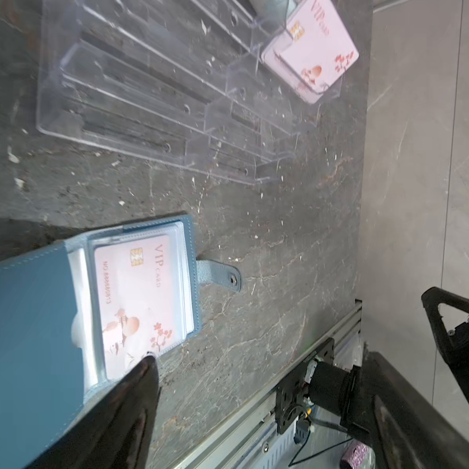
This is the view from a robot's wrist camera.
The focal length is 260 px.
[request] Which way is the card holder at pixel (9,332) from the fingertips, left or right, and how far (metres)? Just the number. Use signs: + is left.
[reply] +0.128
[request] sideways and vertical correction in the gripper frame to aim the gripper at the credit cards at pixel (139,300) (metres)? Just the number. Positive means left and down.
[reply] (+0.089, +0.047)
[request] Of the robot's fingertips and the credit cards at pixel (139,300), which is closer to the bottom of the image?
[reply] the robot's fingertips
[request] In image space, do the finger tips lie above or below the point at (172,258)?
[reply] below
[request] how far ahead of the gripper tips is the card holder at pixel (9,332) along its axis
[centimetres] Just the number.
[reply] 3.6
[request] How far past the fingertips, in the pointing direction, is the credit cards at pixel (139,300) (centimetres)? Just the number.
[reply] 8.9
